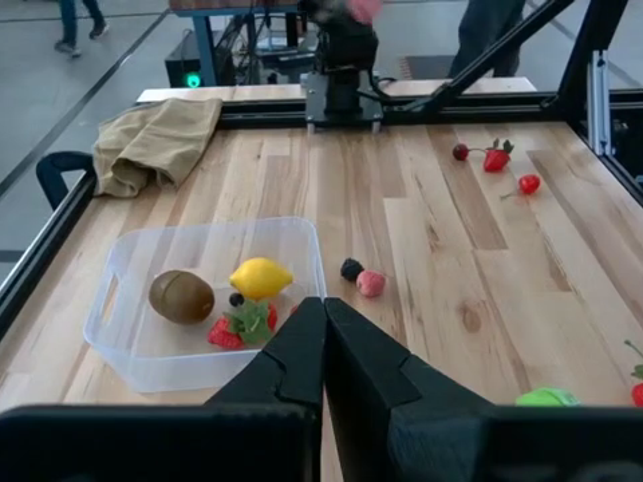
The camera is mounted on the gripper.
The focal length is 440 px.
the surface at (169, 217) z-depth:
57.7 cm
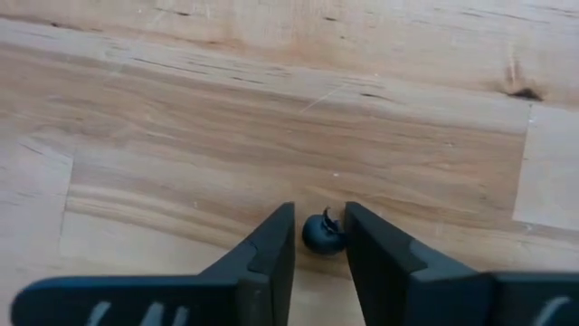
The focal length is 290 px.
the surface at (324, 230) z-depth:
10.3 cm
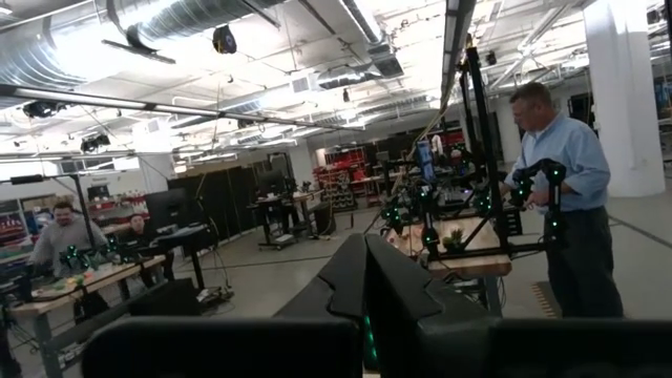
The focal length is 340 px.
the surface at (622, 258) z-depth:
315.1 cm
